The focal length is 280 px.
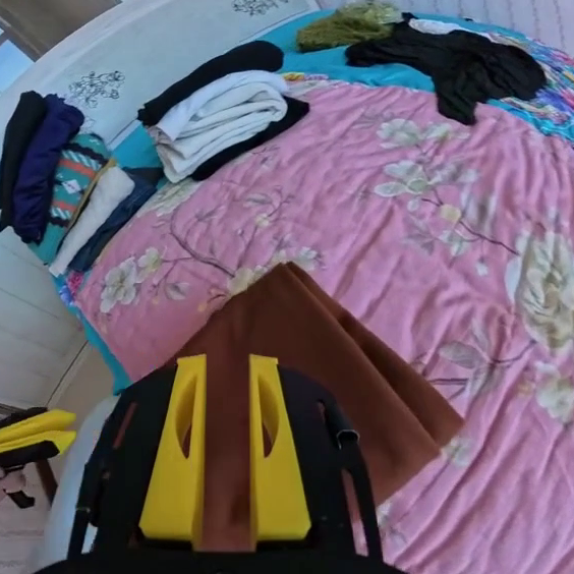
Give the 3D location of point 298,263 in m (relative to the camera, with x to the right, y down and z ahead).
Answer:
(0.018, -0.038, 0.452)

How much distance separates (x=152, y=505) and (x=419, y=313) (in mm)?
385

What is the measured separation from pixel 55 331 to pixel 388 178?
1.725 metres

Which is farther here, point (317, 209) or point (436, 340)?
point (317, 209)

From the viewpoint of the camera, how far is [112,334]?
0.518 meters

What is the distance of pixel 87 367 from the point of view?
4.526ft

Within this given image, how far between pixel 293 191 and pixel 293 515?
547 mm

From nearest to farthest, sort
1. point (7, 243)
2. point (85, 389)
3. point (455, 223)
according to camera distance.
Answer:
point (455, 223)
point (7, 243)
point (85, 389)

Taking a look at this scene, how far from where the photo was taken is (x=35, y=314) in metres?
1.138

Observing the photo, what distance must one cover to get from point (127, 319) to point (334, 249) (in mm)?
416

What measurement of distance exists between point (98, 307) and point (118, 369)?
167mm

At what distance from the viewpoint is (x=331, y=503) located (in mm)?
56

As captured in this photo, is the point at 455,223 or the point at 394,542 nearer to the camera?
the point at 394,542

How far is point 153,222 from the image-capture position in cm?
64.5

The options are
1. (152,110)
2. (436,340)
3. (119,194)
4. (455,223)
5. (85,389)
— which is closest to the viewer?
(436,340)

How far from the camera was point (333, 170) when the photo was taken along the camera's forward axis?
21.63 inches

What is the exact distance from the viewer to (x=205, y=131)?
64.2cm

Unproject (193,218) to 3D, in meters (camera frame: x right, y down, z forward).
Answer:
(-0.196, -0.156, 0.601)

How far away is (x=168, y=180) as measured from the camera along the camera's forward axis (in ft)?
2.598

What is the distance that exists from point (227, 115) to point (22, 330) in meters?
1.485

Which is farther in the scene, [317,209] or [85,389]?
[85,389]

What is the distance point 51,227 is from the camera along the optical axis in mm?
586

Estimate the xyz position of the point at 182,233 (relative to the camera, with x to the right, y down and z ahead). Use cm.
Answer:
(-21.5, -12.0, 58.0)
